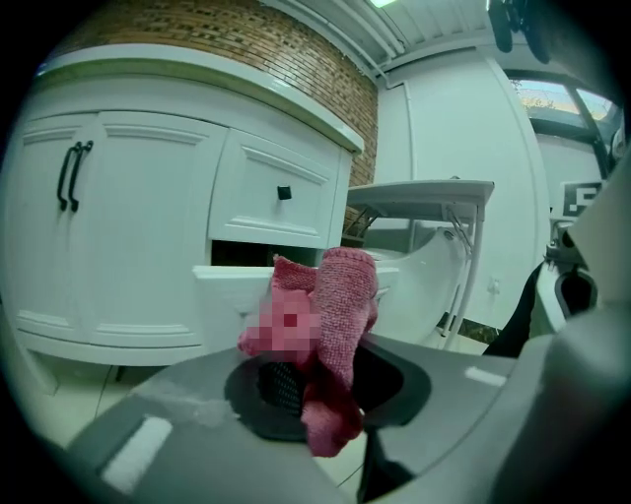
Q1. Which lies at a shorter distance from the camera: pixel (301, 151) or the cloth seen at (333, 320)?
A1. cloth seen at (333, 320)

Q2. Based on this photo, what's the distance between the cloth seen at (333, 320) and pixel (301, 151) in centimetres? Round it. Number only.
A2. 38

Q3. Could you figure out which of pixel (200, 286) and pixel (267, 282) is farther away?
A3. pixel (267, 282)

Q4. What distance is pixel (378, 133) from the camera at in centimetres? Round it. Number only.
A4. 127

